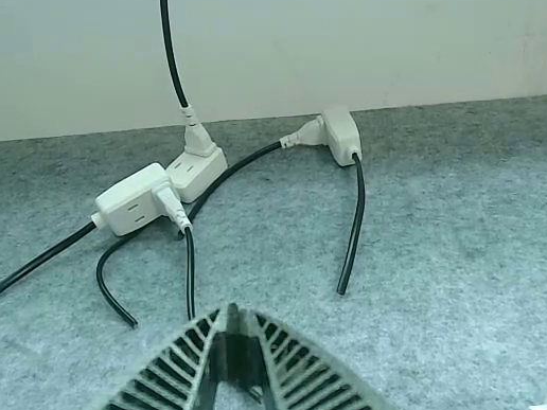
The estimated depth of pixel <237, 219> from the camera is 0.329 m.
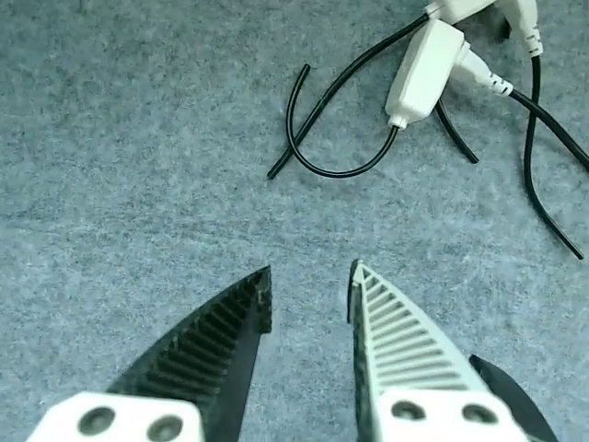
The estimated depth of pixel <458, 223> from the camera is 0.253 m.
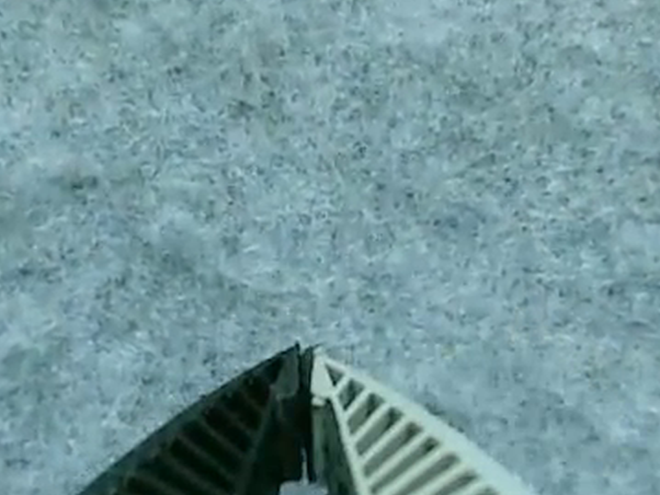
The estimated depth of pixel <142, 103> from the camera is 0.136 m.
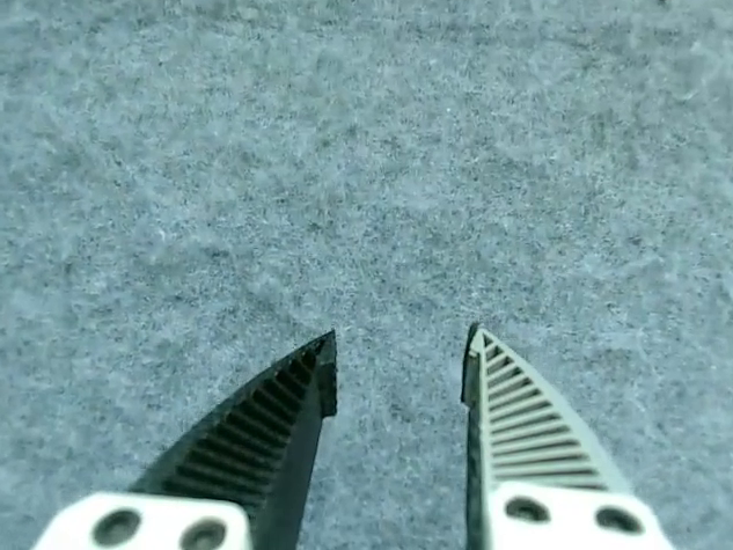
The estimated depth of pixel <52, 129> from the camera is 0.155 m.
